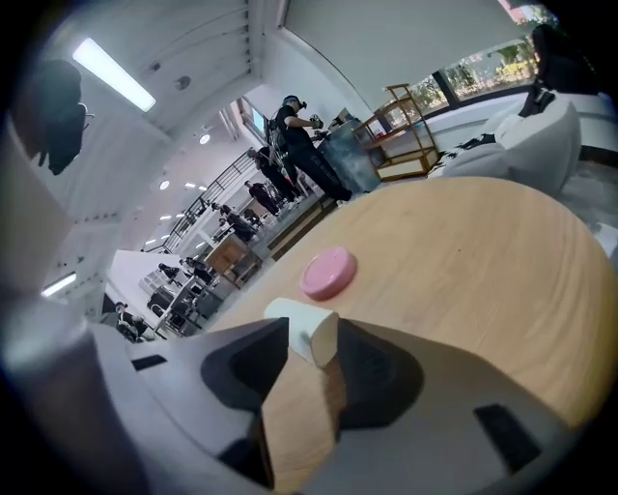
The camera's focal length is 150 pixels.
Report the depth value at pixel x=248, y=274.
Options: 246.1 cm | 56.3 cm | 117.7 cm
246.1 cm
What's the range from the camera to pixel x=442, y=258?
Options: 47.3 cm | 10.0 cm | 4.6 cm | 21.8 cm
10.0 cm
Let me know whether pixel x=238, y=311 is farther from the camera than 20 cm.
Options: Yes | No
Yes
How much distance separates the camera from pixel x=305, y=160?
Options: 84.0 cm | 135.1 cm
135.1 cm
